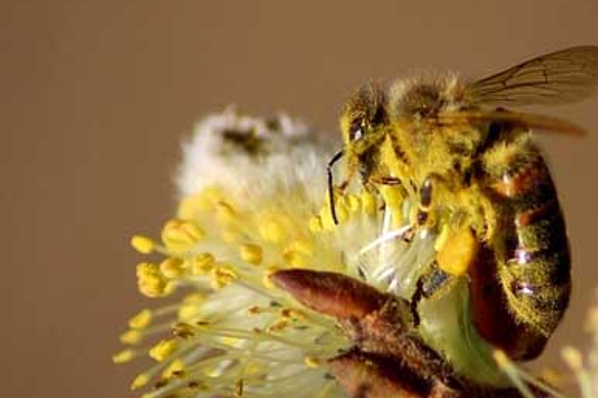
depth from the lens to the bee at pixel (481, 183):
0.082 m.
